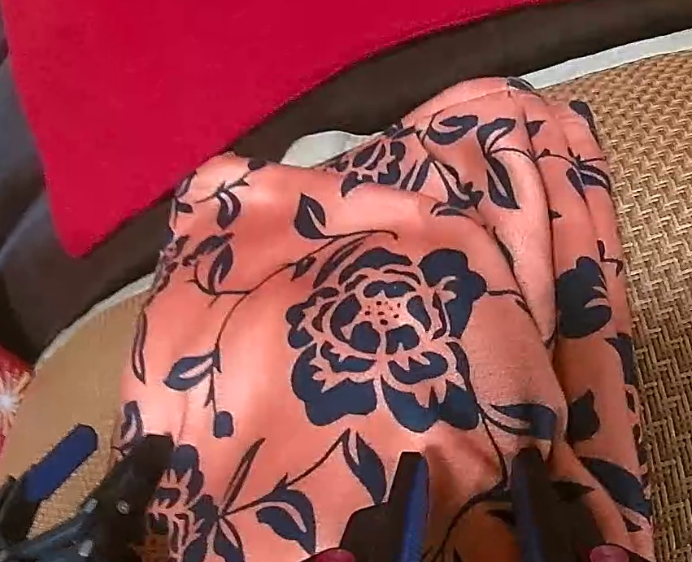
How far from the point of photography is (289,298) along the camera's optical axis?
7.31 inches

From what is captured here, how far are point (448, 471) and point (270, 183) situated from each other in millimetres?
175

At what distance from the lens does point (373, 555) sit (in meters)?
0.080

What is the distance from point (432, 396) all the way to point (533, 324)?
0.116ft

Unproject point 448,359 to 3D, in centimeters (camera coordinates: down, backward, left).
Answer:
(2.2, -13.3, -2.8)

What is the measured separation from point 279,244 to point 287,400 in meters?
0.080

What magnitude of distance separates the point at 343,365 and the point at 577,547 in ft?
0.309

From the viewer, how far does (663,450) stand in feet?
0.423

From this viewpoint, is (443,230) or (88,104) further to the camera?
(88,104)

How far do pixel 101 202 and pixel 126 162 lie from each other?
2.53 inches

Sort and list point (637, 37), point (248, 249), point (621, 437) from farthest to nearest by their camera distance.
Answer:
point (637, 37)
point (248, 249)
point (621, 437)

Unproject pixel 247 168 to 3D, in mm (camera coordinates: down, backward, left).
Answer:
(-61, -261, 55)

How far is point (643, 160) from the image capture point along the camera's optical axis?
209 millimetres

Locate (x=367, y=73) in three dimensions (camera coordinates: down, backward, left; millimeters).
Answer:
(-174, -390, -11)

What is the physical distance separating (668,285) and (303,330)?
14.2cm

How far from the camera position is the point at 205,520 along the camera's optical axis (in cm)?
15.5

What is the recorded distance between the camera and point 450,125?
20.0 cm

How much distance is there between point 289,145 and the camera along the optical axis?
17.41 inches

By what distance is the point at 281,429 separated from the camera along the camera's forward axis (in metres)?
0.156

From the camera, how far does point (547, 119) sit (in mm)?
189

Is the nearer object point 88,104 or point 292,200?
point 292,200

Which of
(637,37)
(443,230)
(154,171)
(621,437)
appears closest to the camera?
(621,437)

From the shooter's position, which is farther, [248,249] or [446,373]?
[248,249]
